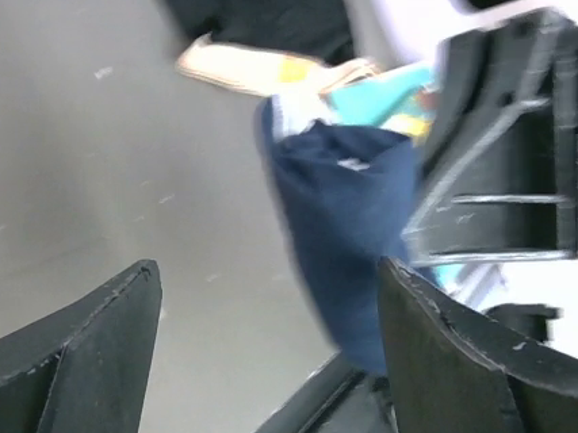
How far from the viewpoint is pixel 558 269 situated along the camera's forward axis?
80.1 centimetres

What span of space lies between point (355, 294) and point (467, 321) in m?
0.069

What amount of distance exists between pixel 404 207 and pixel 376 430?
0.424 meters

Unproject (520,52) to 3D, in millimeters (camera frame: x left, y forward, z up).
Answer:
(-92, 212, 65)

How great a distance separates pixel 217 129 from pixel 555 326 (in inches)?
14.08

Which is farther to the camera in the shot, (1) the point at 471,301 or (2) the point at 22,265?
(1) the point at 471,301

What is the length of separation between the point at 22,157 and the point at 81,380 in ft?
0.936

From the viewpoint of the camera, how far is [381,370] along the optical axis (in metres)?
0.182

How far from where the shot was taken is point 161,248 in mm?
393

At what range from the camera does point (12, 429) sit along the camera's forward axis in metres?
0.065

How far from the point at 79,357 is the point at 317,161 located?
0.086 meters

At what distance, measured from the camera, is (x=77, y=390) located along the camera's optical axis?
0.086 meters

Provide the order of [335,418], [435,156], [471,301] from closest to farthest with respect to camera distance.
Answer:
[435,156]
[335,418]
[471,301]

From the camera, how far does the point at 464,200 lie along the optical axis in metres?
0.202

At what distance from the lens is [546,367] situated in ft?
0.253

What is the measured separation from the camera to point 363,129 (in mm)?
170

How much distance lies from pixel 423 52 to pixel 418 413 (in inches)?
30.62

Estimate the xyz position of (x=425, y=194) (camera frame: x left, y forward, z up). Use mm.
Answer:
(-49, 194, 8)

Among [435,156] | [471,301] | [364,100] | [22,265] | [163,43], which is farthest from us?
[471,301]

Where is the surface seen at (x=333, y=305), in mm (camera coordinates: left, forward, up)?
(-14, 173, -29)

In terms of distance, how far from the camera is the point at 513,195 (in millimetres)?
212

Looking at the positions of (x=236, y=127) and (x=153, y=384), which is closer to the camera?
(x=153, y=384)

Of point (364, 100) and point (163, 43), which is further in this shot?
point (364, 100)
